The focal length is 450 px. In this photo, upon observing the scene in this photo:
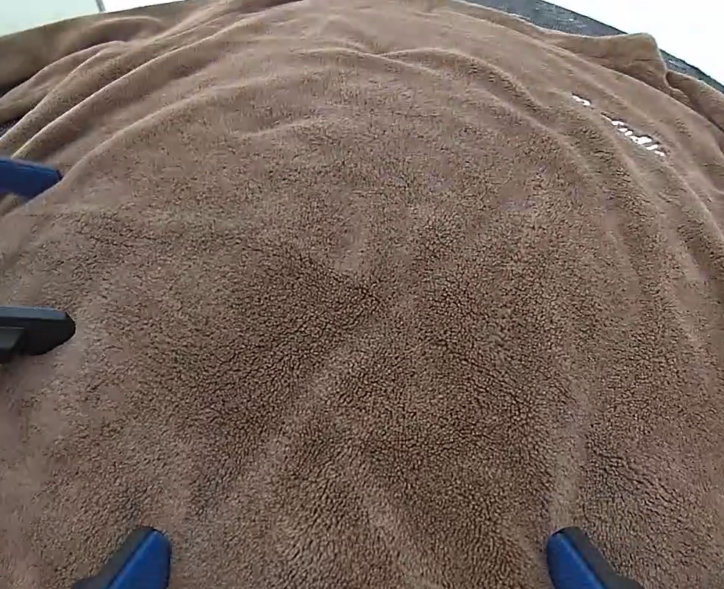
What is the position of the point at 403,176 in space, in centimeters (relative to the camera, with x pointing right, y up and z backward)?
(1.7, 5.1, -18.8)

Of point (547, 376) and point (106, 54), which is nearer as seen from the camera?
point (547, 376)

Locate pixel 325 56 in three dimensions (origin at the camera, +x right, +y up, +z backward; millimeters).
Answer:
(-23, 161, -271)

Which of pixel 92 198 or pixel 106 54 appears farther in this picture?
pixel 106 54

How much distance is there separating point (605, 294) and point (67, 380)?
0.647ft

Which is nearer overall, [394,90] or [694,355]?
[694,355]

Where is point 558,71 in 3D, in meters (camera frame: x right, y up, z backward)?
(0.144, 0.175, -0.287)

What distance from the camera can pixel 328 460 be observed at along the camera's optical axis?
0.116m

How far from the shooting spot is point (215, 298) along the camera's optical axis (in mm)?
150

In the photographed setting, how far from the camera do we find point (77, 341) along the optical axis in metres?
0.142

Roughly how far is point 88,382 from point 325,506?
0.302 feet

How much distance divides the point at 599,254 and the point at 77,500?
0.682 ft

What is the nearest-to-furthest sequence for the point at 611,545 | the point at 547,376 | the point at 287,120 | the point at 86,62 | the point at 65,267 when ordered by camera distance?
the point at 611,545
the point at 547,376
the point at 65,267
the point at 287,120
the point at 86,62

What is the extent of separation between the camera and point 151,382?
5.19 inches

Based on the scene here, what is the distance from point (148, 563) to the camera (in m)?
0.083

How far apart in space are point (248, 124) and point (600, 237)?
17.2cm

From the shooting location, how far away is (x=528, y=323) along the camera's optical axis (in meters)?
0.143

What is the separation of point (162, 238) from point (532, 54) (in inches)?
12.07

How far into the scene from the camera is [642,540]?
9.9 cm

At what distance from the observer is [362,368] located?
0.133m

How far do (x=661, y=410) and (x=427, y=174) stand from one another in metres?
0.131

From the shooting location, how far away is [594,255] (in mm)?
164

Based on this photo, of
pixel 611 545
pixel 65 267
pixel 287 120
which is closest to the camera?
pixel 611 545
